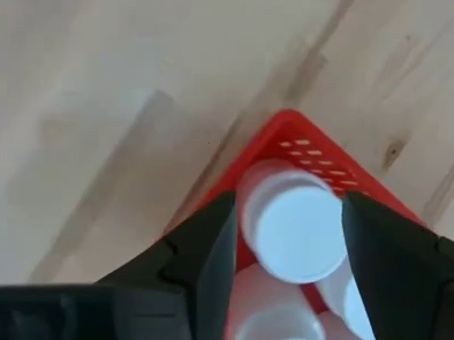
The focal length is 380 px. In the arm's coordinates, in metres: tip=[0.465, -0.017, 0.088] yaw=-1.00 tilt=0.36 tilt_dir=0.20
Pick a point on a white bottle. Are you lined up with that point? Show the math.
White bottle: at (292, 205)
Where the gripper would land: (260, 174)
Error right in the image ≈ 0.006 m
Error up in the image ≈ -0.006 m
Image right, in the arm's axes = (cos(yaw), sin(yaw)) = (cos(-1.00), sin(-1.00)) = (0.540, -0.841)
Image up, in the arm's axes = (-sin(yaw), cos(yaw)) = (0.841, 0.540)
Move = error right × image right + error up × image up = 0.006 × (0.540, -0.841) + (-0.006) × (0.841, 0.540) = (-0.002, -0.008) m
Target = tip + move = (0.465, -0.017) + (-0.002, -0.008) = (0.463, -0.025) m
Length of the move = √((-0.002)² + (-0.008)²) = 0.008 m
Lined up (within 0.02 m)? 0.008 < 0.02, so yes
